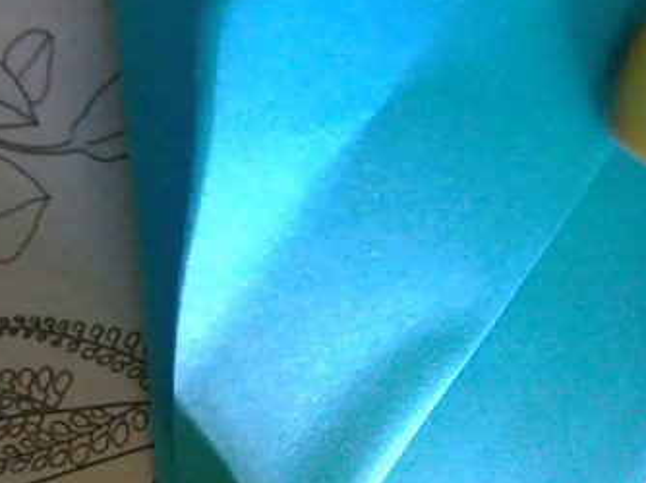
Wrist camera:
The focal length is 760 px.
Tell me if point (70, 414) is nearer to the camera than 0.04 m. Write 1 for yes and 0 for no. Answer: 0
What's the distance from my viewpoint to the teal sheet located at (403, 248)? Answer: 0.091 m
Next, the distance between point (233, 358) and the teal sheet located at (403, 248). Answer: 0.025 m
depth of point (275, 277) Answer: 0.082 m
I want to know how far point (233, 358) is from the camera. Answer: 0.081 m
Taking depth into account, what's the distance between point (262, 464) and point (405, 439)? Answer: 0.023 m
